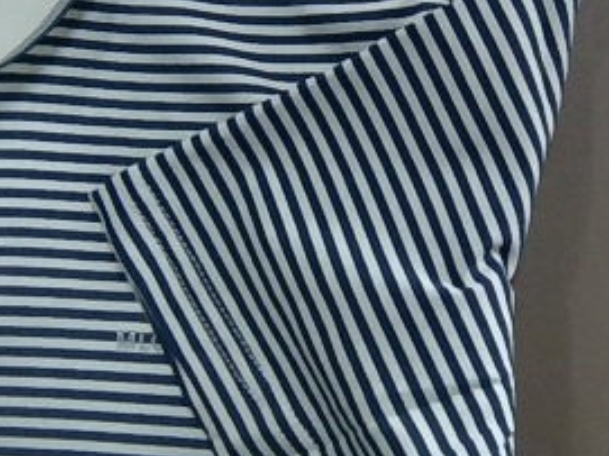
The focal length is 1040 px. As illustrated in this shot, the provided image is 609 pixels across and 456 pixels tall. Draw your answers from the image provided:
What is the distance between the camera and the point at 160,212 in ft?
1.088

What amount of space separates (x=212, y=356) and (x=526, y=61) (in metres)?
0.130

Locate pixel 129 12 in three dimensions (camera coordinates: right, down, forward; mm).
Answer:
(-56, -70, 349)

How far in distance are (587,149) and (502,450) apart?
93mm

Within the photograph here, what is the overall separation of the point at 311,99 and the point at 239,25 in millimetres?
41

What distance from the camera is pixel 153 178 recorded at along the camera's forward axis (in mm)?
333

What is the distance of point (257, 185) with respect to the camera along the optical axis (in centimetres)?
32.5

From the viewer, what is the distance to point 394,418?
0.934 feet

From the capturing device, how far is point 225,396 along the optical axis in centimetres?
31.8

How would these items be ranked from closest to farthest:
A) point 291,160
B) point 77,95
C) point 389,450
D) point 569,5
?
1. point 389,450
2. point 569,5
3. point 291,160
4. point 77,95

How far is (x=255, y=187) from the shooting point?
32.5 centimetres

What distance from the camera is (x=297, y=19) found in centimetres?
33.3

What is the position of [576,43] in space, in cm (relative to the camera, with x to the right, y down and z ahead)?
(8.3, -5.7, 31.1)

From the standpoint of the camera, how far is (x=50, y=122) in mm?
351

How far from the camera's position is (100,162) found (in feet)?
1.132

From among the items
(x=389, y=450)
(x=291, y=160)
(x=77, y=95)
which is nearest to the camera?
(x=389, y=450)

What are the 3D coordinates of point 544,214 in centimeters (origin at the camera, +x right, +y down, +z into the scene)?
(7.2, -0.4, 30.6)

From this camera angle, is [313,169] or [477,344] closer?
[477,344]

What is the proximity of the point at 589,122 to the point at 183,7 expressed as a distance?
0.135 meters

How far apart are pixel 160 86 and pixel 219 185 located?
39 mm

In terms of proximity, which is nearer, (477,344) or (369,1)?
(477,344)

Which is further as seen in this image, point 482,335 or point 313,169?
point 313,169

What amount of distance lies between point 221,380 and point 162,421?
0.89 inches
